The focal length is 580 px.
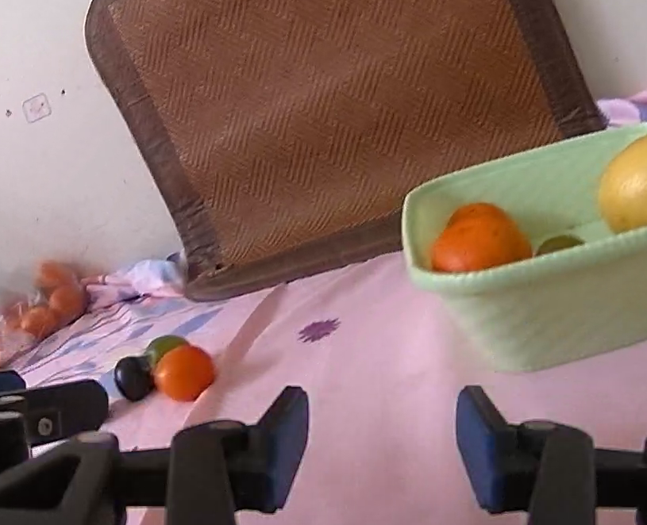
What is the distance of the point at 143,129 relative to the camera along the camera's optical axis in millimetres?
527

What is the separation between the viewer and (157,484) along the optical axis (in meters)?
0.088

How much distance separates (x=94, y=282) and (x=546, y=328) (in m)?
0.505

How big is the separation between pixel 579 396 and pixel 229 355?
197 mm

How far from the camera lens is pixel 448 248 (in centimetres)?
22.6

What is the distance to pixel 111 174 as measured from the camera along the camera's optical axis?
56.1 centimetres

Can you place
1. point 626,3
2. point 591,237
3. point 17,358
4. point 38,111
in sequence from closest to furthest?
point 591,237, point 626,3, point 17,358, point 38,111

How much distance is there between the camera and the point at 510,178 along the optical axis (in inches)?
13.38

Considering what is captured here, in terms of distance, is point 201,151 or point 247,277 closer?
point 247,277

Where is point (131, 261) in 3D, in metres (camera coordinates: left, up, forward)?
(0.200, 0.001, 0.594)

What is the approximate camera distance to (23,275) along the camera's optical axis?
611 millimetres

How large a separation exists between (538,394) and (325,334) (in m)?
0.143

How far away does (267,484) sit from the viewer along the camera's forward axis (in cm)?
9.2

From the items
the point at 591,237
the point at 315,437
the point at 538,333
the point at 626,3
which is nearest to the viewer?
the point at 538,333

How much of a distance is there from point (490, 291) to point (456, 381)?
56 mm

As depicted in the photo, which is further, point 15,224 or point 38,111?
point 15,224

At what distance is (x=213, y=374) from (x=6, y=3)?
0.467m

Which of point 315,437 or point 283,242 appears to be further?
point 283,242

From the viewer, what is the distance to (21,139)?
0.560 metres

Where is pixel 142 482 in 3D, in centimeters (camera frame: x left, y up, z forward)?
(2.9, -3.5, 8.7)

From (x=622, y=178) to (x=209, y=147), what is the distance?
37.0 cm

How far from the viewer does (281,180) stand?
20.40 inches

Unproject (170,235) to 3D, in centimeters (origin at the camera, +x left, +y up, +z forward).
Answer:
(15.2, 2.7, 57.5)
